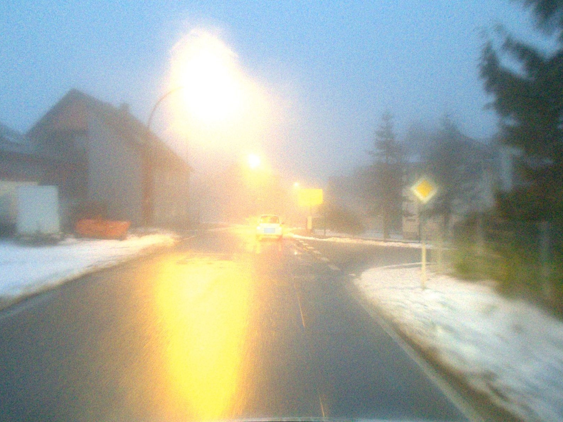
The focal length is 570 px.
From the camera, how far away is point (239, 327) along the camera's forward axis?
759 centimetres

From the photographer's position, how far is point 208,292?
10863mm

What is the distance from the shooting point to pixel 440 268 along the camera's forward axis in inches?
510

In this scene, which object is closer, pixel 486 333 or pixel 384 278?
pixel 486 333

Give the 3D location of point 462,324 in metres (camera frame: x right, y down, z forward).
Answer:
(2.44, 1.46, 7.68)

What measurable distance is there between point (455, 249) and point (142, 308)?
658 centimetres

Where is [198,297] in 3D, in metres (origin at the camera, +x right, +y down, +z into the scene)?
(-1.49, 1.48, 10.28)

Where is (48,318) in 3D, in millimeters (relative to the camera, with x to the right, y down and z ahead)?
(-3281, 1435, 8010)

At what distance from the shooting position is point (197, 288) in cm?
1129

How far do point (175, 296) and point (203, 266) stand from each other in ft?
19.2

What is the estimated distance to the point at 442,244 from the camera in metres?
12.7

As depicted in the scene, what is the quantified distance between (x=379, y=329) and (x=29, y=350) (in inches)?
168

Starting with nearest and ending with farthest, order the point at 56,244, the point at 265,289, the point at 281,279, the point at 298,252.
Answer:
the point at 265,289 < the point at 281,279 < the point at 56,244 < the point at 298,252

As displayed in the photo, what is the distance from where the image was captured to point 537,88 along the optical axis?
12725mm

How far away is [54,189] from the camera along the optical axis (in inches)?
939

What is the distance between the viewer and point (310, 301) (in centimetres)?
972

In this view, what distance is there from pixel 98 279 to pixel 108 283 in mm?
892

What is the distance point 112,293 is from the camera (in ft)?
34.1

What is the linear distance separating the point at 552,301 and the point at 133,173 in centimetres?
4274

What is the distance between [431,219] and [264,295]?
34.1 m

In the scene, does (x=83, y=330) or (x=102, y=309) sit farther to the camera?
(x=102, y=309)

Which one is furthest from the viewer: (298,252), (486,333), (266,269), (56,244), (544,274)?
(298,252)

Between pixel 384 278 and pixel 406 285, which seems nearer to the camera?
pixel 406 285
